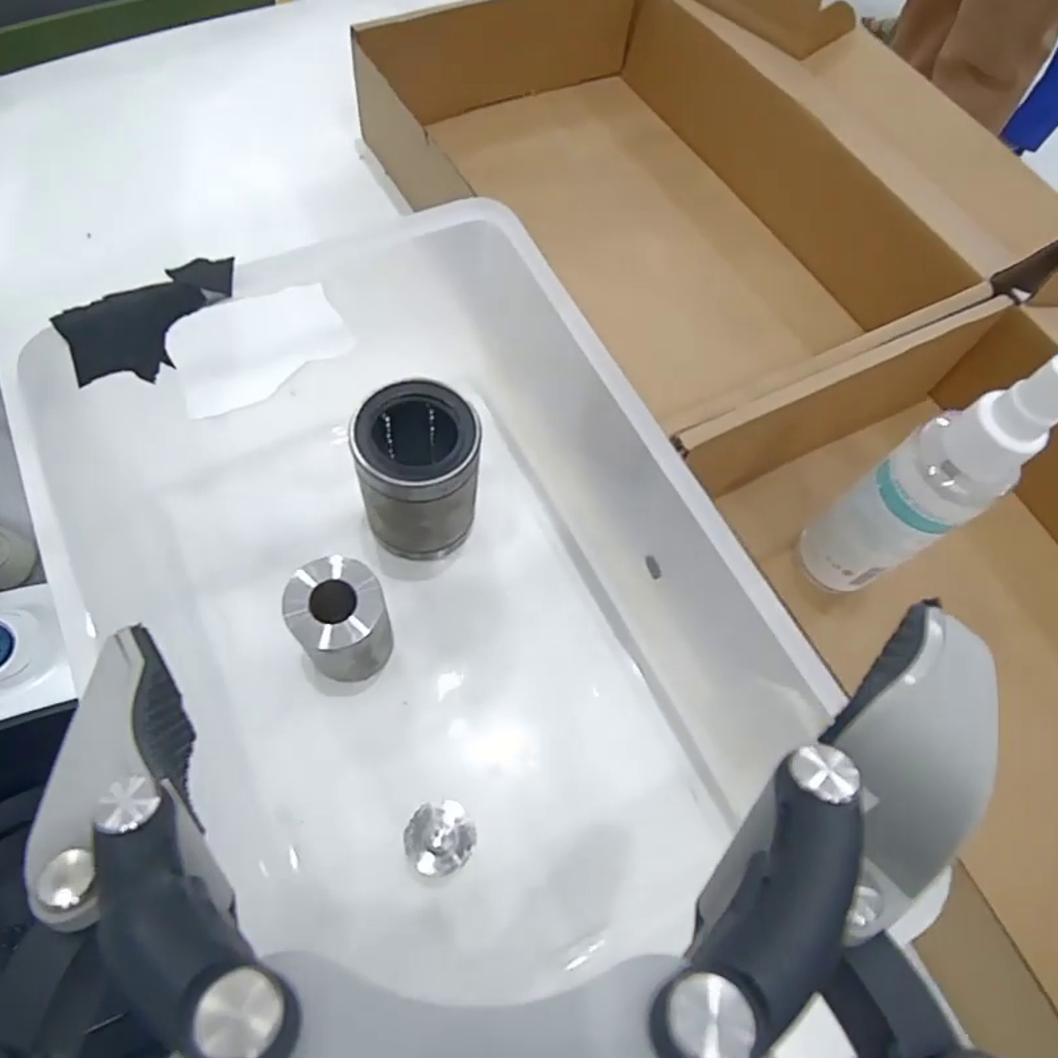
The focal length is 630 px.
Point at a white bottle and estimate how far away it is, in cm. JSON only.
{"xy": [962, 459], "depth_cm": 21.1}
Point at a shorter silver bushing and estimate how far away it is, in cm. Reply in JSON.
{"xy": [334, 599], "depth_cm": 24.4}
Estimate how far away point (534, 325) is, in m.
0.261
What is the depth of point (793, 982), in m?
0.065
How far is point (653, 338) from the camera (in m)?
0.356
